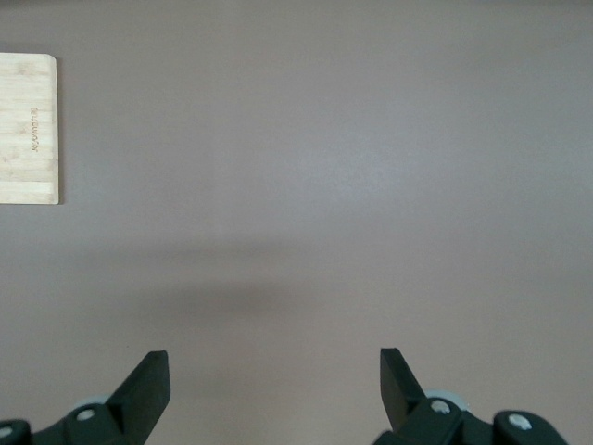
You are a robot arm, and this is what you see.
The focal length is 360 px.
Compute the depth of the point at 574,256 in camera coordinates. -> The estimated depth of the point at 574,256 from the camera is 60.0 cm.
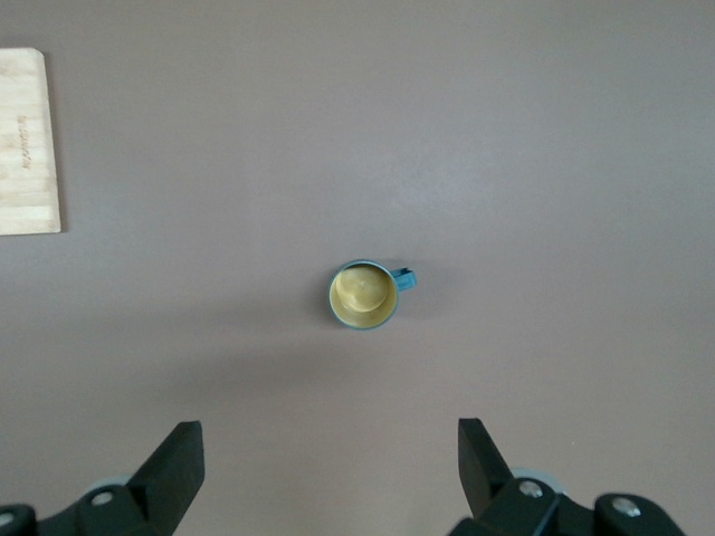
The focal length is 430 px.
Compute the depth of the point at 135,308 in camera coordinates. -> The estimated depth of the point at 135,308 from the camera is 59.9 cm.
